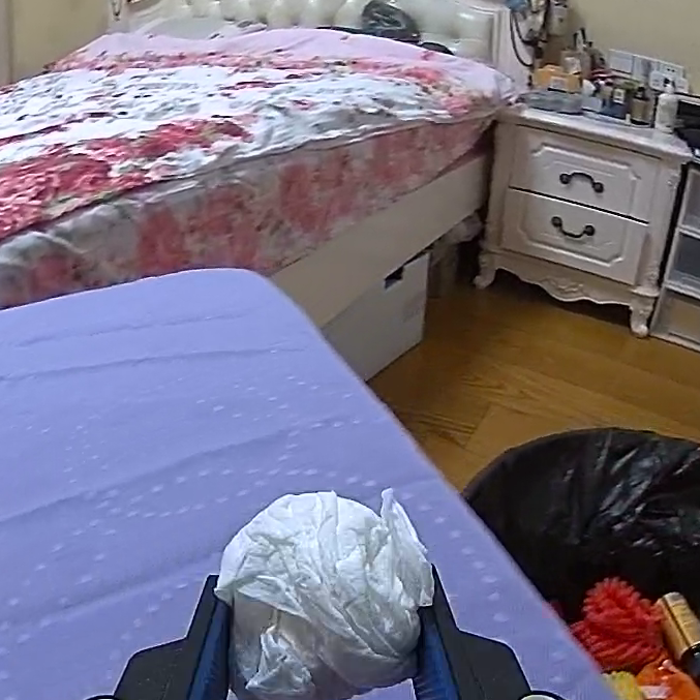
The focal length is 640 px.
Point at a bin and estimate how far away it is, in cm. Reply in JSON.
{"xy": [611, 496], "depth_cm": 38.8}
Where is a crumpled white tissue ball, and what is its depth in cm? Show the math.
Location: (327, 606)
Endpoints: (233, 614), (432, 582)
Size in pixels = √((432 - 233)² + (614 - 582)²) = 202 px
Actual size ≈ 3.5 cm
Distance from the camera = focal length × actual size / size in pixels = 640 × 3.5 / 202 = 11.1 cm
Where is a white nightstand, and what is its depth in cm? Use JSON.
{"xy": [590, 196], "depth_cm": 150.5}
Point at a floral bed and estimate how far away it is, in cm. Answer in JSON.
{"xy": [125, 176], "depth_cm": 67.2}
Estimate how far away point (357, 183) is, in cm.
105.4
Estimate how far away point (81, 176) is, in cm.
64.2
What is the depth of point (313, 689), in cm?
10.0
